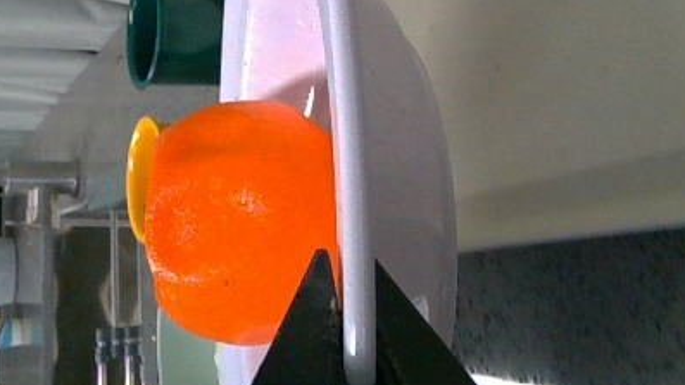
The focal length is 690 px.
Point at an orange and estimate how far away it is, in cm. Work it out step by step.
Pixel: (242, 197)
Edge pixels: (231, 102), (248, 343)
Apparent size = sqrt((248 - 231)^2 + (343 - 102)^2) = 242 px
Physical size ≈ 6.1 cm
Distance = focal length * physical size / apparent size = 690 * 6.1 / 242 = 17.4 cm
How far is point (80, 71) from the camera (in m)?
0.949
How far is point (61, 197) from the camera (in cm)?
91.7
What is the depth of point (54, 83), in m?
1.003
